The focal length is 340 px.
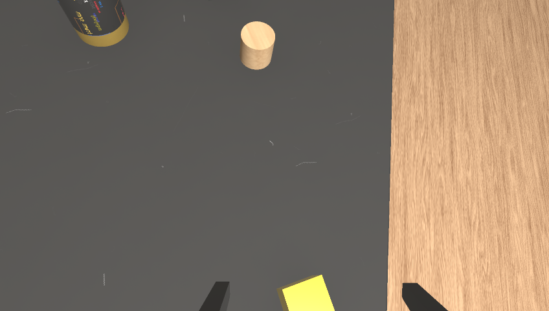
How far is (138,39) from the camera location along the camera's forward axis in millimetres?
327

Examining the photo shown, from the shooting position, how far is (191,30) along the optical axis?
1.110ft

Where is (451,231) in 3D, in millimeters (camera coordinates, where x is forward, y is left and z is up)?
(1053, -542, -233)

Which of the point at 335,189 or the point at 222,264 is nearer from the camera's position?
the point at 222,264

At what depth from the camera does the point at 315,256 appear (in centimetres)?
27.9

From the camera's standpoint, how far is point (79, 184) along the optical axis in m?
0.274

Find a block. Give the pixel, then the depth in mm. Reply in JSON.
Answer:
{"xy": [305, 295], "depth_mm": 239}

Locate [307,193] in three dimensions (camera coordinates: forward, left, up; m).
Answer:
(0.296, -0.029, -0.033)

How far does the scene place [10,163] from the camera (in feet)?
0.895

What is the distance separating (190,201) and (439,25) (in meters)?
1.388

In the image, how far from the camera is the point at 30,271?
24.9 centimetres

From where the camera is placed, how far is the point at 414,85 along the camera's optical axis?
1224 mm

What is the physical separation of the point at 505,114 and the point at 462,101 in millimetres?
165

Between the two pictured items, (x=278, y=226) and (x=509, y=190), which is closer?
(x=278, y=226)

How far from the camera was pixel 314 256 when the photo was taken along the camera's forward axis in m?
0.278

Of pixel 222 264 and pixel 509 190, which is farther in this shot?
pixel 509 190

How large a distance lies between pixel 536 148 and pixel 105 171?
1397 millimetres

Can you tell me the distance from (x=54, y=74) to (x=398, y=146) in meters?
1.025

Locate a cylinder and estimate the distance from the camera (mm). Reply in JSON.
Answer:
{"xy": [256, 45], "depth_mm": 305}
